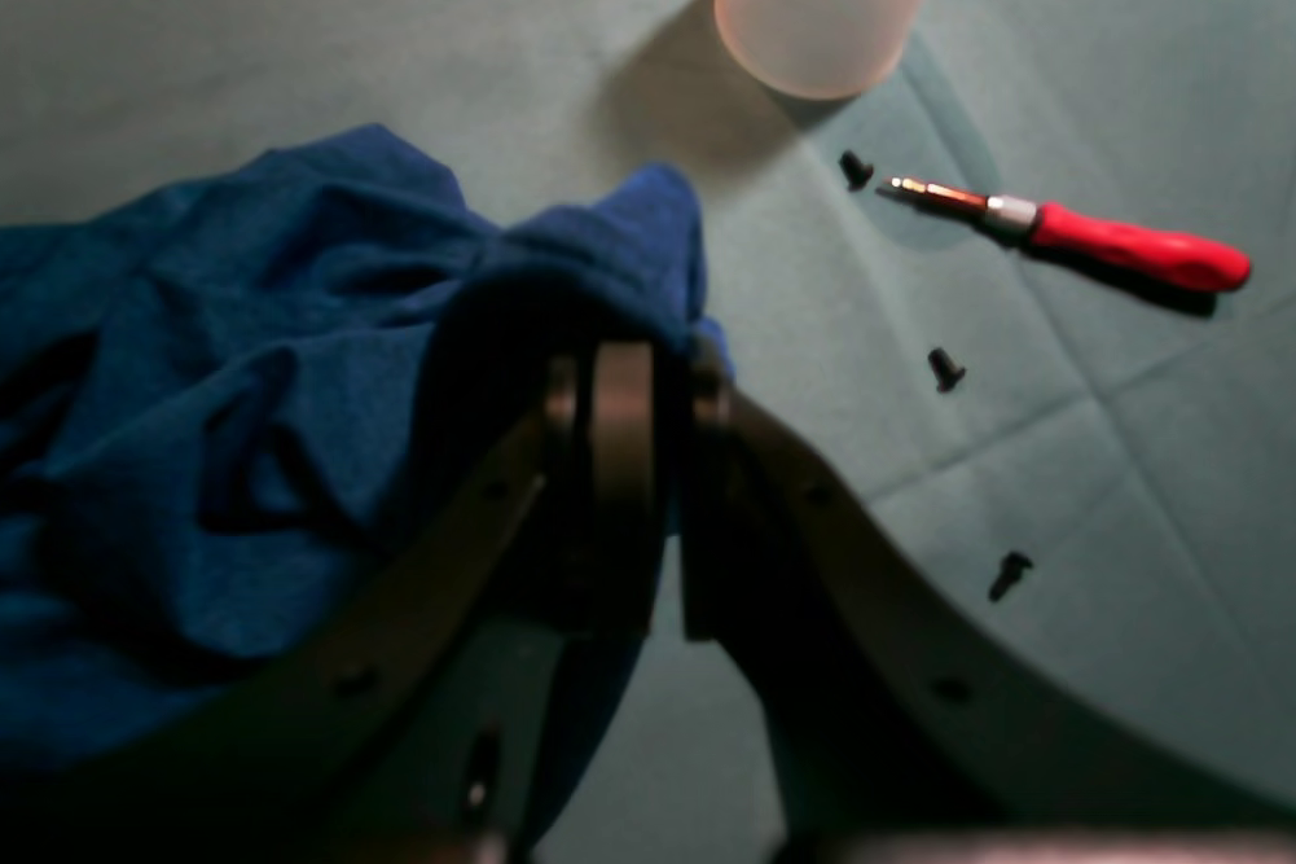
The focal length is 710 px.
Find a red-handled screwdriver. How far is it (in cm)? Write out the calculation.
Pixel: (1186, 262)
Edges: (888, 186), (1248, 276)
Size in the image = √((1248 - 888)² + (276 - 186)²) = 371 px
Real size ≈ 14.5 cm
Depth = focal length × real size / size in the image = 710 × 14.5 / 371 = 27.7 cm
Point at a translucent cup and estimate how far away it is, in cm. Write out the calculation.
Pixel: (817, 12)
Edges: (719, 27), (910, 27)
Size in the image = 910 - 719 = 191 px
Real size ≈ 7.5 cm
Depth = focal length × real size / size in the image = 710 × 7.5 / 191 = 27.9 cm
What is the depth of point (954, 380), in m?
0.263
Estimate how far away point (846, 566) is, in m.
0.068
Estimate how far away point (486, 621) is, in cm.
6.8
